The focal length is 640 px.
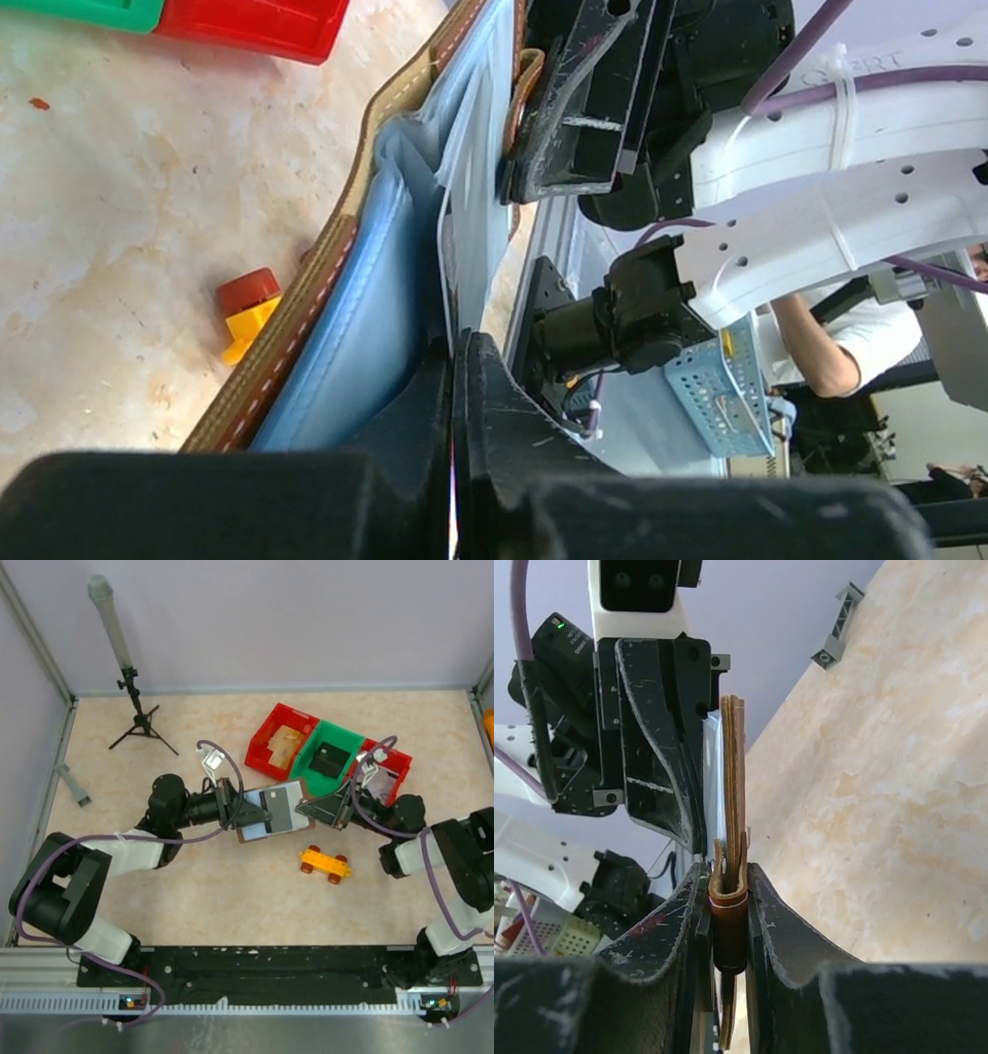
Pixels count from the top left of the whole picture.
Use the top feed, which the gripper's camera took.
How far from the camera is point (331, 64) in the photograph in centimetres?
43.6

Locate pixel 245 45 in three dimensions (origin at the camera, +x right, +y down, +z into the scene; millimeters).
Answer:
(-131, -123, 323)

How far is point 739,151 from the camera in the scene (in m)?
0.349

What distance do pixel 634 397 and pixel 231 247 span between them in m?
0.559

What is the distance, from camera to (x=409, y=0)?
57.6 cm

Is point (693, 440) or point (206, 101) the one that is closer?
point (206, 101)

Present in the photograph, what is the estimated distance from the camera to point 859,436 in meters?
4.819

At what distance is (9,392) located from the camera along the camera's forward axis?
208mm

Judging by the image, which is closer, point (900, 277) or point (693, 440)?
point (693, 440)

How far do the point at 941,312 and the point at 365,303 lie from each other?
1.199 m

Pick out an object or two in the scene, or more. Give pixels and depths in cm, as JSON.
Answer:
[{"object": "card", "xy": [471, 192], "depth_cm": 14.6}]

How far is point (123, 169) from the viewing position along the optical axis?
270 millimetres

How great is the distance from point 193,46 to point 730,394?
769 mm

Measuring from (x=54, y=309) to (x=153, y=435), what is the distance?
0.061 meters

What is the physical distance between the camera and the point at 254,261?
32.2 cm

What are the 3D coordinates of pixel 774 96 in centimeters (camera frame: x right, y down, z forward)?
(14.7, -9.7, 33.9)

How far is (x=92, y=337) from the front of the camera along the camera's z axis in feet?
0.782
